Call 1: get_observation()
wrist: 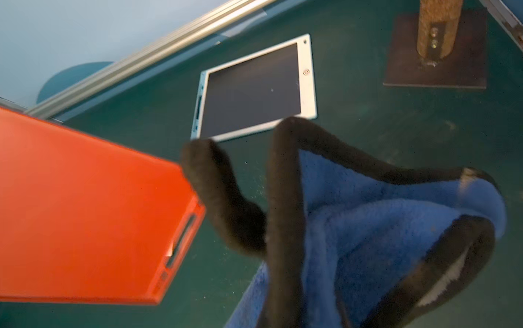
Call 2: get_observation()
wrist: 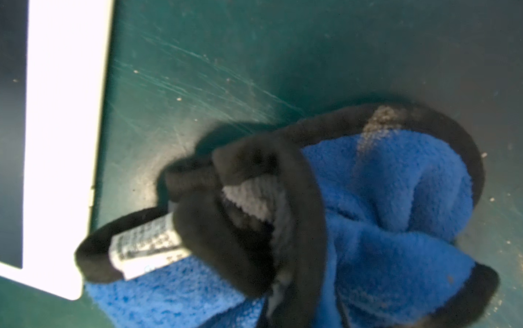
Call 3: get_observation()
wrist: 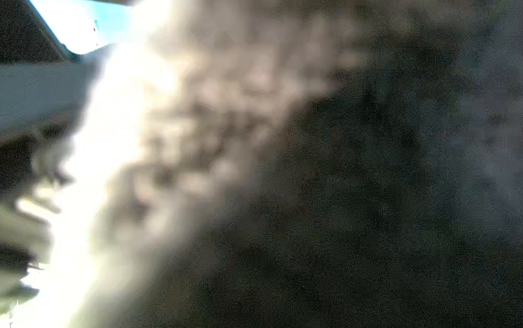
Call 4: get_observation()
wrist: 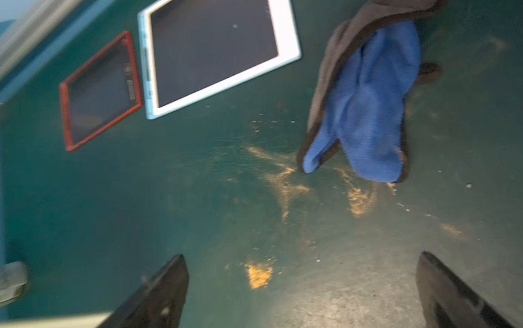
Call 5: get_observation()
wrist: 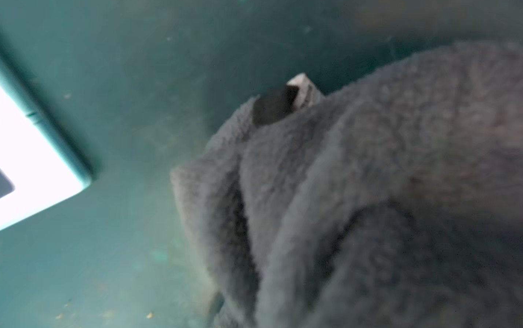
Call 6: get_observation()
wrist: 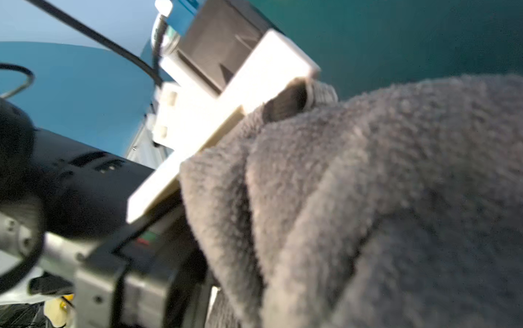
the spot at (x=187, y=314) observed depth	9.9 cm
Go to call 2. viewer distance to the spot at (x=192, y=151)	11.0 cm
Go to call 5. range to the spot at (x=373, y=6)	6.1 cm
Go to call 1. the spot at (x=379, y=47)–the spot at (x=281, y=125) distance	42.9 cm
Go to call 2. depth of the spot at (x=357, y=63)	8.5 cm
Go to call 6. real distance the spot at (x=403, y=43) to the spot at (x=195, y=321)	23.9 cm
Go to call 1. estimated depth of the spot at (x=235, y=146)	50.0 cm
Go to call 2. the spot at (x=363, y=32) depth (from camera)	8.1 cm
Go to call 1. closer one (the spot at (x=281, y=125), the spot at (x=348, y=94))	The spot at (x=281, y=125)
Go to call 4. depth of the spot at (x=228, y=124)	36.2 cm
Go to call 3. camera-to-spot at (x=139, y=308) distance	5.5 cm
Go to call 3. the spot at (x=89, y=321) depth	5.7 cm
